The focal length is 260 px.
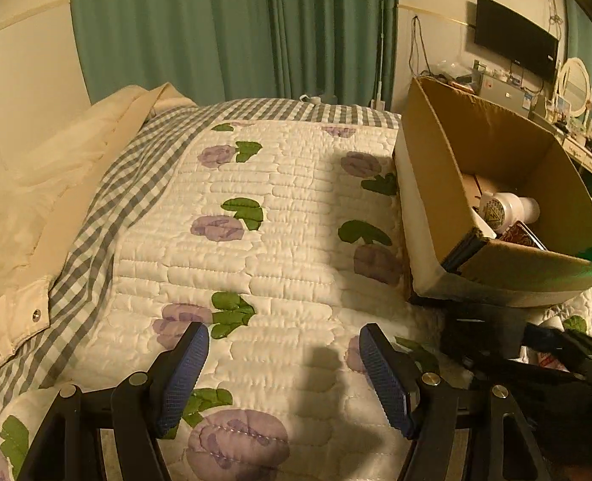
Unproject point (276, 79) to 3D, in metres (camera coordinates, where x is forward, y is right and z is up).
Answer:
(1.824, -0.140, 1.302)

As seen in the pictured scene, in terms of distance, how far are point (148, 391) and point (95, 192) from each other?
12.31 inches

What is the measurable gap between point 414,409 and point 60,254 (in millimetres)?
303

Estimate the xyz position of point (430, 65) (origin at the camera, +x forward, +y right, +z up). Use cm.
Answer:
(138.9, 97.7, 127.7)

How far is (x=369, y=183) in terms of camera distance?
0.872 ft

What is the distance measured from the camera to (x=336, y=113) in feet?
1.249

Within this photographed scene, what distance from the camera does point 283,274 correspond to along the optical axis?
0.190 m

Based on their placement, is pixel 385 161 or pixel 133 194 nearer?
pixel 133 194

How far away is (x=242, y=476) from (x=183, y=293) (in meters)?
0.130

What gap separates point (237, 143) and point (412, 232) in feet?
0.732

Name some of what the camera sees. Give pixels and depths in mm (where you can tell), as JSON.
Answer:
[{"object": "cream jacket", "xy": [16, 232]}, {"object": "cardboard box", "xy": [433, 181], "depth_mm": 158}, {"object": "white bottle", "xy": [505, 211], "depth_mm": 198}, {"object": "monitor", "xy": [514, 36]}, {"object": "flowered quilt", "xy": [250, 232], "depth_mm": 220}, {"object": "black box", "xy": [484, 330], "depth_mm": 140}]

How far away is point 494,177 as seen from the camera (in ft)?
0.897

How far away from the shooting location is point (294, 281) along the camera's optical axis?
0.186 m

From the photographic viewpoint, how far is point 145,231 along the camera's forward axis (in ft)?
0.685

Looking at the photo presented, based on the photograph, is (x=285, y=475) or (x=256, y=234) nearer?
(x=285, y=475)

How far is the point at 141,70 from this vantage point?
2.479 ft

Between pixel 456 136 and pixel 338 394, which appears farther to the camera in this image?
pixel 456 136

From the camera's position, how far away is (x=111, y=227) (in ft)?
0.660
